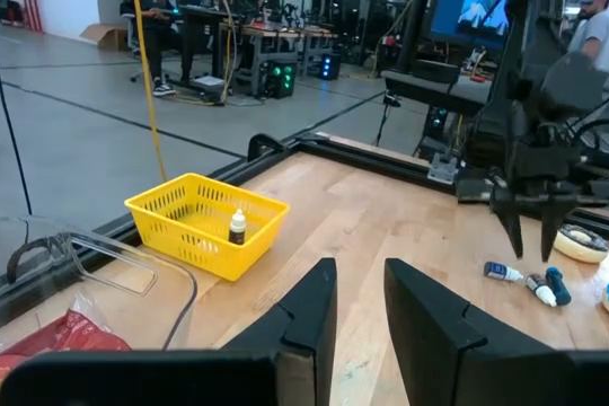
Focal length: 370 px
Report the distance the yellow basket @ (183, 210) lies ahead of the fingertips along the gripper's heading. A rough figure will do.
35 centimeters
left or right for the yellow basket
left
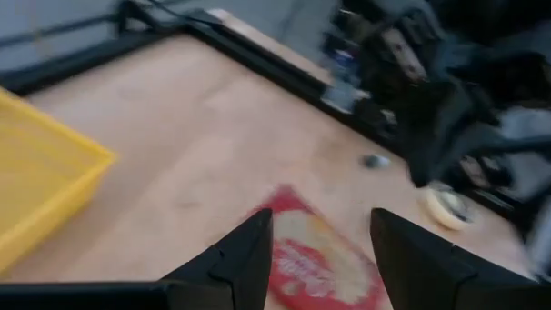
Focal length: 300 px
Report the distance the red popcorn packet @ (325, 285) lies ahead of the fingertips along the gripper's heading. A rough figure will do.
13 centimeters
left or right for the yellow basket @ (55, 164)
left
